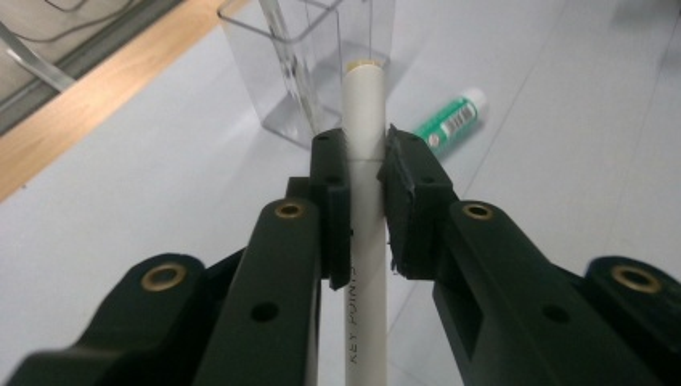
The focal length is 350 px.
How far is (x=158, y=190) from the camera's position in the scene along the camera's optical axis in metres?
0.268

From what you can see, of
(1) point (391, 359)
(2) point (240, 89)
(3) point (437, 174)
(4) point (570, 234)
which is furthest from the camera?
(2) point (240, 89)

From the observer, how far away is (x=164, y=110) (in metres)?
0.310

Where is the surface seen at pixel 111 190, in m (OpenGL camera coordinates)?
(-0.179, 0.002, -0.271)

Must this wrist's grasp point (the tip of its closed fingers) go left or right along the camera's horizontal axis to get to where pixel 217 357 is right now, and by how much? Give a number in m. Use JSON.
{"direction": "left", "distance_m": 0.022}

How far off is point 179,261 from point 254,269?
0.053 feet

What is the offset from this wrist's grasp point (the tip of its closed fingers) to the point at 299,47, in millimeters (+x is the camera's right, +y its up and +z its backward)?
(-27, 76, -86)

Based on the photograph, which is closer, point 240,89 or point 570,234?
point 570,234

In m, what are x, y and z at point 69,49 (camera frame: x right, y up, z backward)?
(-1.083, 0.577, -1.384)

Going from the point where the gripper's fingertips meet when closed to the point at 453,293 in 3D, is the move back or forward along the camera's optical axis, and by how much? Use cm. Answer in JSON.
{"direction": "back", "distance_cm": 2.6}

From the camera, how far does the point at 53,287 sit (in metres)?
0.234

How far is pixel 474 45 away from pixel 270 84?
0.678 ft

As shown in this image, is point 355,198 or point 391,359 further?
point 391,359

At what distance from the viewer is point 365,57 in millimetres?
272

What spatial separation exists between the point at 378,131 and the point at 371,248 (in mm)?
34

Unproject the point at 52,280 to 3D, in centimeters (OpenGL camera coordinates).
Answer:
(-19.7, -6.0, -23.6)

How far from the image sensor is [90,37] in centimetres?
141.7

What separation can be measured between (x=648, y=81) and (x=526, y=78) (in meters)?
0.098

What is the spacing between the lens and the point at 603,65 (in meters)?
0.302

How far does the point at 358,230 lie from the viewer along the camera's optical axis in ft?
0.333

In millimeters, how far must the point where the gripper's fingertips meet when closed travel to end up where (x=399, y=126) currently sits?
186

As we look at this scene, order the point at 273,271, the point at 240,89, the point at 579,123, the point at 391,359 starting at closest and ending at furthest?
1. the point at 273,271
2. the point at 391,359
3. the point at 579,123
4. the point at 240,89

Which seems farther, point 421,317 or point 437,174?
point 421,317

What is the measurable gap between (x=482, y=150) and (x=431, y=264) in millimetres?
202

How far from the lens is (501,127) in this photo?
275 mm

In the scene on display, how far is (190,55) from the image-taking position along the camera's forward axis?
34.6 centimetres

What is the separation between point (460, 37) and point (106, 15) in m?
1.726
